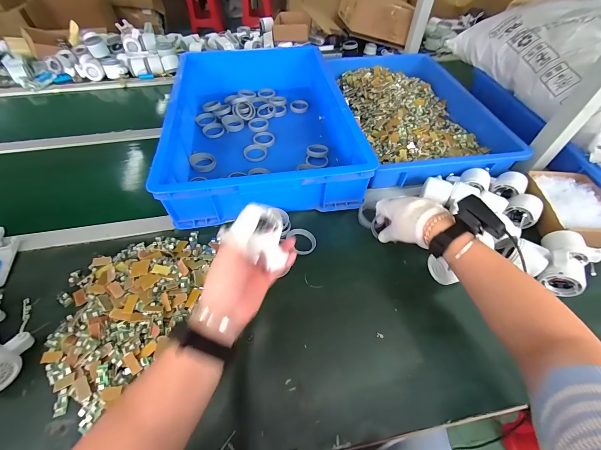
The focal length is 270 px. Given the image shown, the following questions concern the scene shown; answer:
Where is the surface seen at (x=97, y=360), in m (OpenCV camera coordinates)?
(-0.293, 0.197, 0.391)

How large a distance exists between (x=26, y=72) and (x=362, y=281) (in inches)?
56.24

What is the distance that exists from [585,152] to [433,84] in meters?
0.47

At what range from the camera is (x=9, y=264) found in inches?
20.28

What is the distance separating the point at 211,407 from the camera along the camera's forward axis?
0.38 metres

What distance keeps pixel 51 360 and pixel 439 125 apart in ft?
3.26

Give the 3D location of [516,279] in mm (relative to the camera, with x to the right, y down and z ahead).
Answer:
(276, 69, 345)

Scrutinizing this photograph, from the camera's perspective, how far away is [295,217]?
573 mm

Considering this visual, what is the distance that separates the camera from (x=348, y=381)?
404 millimetres

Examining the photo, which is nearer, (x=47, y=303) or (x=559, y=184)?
(x=47, y=303)

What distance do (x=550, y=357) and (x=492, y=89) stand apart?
80.9 centimetres

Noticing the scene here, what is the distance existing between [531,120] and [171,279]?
0.94 meters

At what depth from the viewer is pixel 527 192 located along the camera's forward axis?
585 millimetres

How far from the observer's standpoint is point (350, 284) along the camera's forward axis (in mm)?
500

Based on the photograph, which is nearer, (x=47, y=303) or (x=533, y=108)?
(x=47, y=303)

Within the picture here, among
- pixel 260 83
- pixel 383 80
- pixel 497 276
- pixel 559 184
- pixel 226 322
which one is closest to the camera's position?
pixel 226 322

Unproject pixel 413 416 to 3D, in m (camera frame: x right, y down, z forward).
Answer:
(0.157, 0.268, 0.377)

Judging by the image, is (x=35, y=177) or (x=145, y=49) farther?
(x=145, y=49)

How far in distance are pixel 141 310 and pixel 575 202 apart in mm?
849

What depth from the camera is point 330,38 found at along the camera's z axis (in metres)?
1.15

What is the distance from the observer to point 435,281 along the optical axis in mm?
492

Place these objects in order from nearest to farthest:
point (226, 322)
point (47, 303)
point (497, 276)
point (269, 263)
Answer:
point (226, 322), point (269, 263), point (497, 276), point (47, 303)

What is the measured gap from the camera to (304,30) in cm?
107.1
